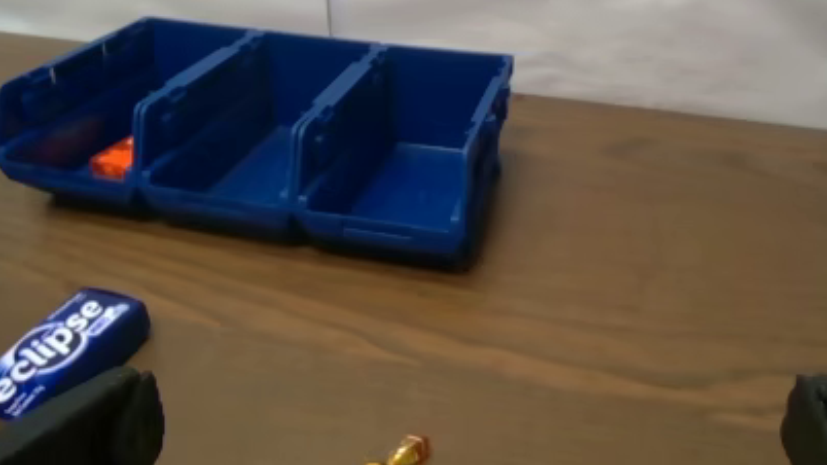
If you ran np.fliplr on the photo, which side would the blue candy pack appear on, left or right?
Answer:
right
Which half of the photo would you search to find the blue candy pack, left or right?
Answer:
left
